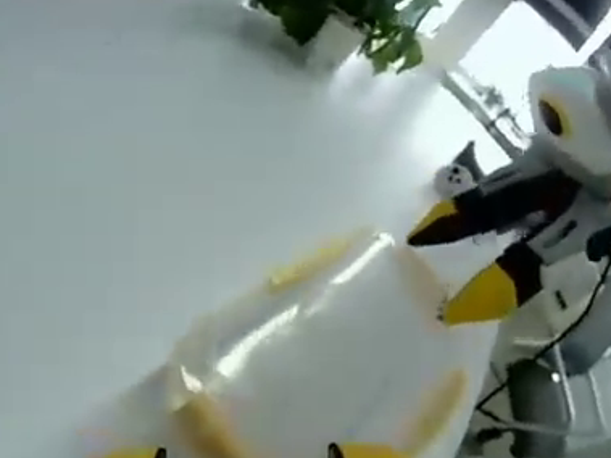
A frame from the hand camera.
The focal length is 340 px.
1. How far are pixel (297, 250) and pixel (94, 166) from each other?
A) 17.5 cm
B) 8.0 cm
A
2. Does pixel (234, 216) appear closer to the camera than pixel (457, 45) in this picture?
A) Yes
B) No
A
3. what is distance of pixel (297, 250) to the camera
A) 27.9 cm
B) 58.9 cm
A
